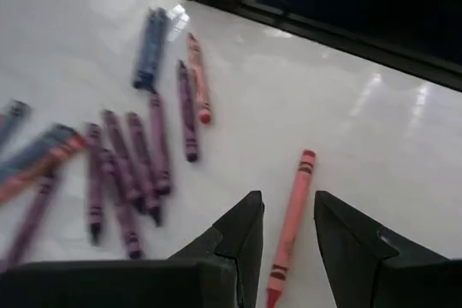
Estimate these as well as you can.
- From the camera, which is not to the left of the other, the red crayon near 303,180 or the pink crayon near 194,50?
[A] the pink crayon [B] the red crayon
- B
- If you walked around to the far side and faced the camera, would the purple crayon near 185,91 be on your right or left relative to the red crayon near 303,180?
[A] right [B] left
- A
